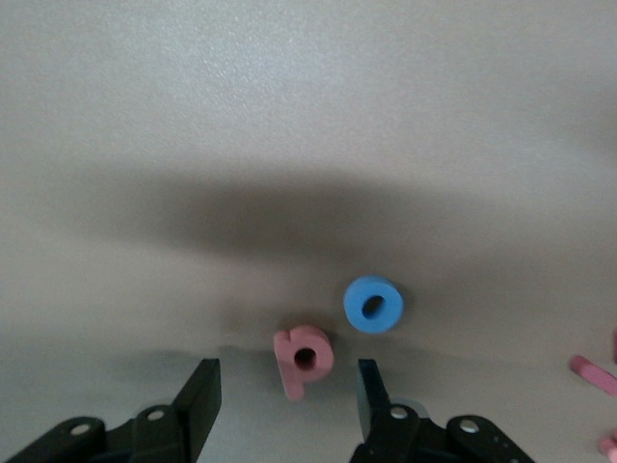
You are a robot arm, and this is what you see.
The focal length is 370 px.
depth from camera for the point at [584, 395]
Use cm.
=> 19.6 cm
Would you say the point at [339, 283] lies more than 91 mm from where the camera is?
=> Yes
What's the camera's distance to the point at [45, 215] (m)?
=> 0.144 m
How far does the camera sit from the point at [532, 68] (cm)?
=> 14.6 cm
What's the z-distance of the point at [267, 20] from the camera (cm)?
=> 13.3 cm
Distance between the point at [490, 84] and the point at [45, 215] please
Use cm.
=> 18.2 cm
